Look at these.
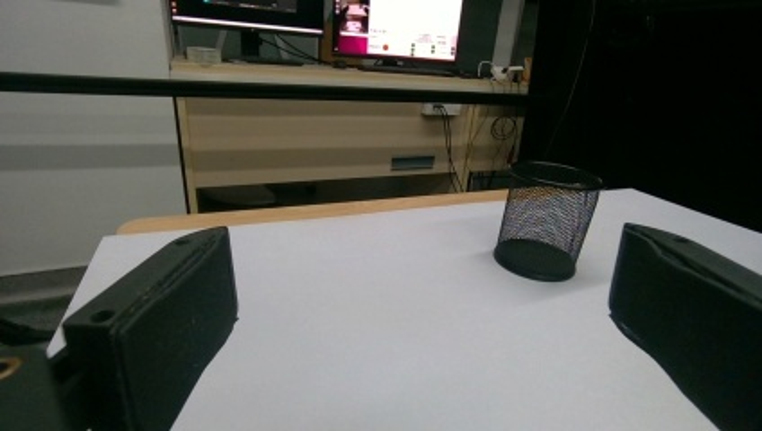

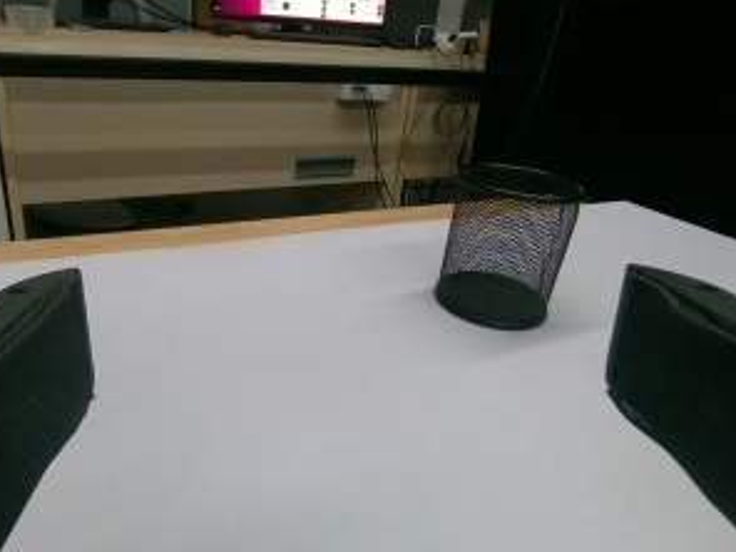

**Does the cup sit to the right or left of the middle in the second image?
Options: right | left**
right

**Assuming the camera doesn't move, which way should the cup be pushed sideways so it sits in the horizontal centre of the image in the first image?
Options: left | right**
left

